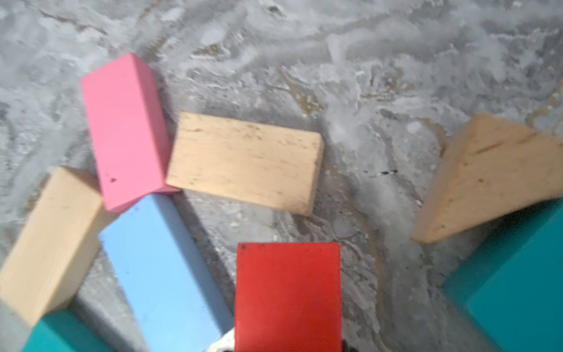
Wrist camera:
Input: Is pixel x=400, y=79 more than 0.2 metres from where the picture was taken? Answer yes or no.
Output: No.
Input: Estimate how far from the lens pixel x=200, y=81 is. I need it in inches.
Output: 5.9 inches.
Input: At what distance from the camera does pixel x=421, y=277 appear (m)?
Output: That's 0.117 metres.
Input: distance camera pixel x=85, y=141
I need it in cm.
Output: Looks like 15.8 centimetres.
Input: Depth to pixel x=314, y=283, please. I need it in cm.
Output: I'd say 8.0 centimetres.
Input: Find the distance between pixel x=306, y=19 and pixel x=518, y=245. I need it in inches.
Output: Looks like 4.5 inches.
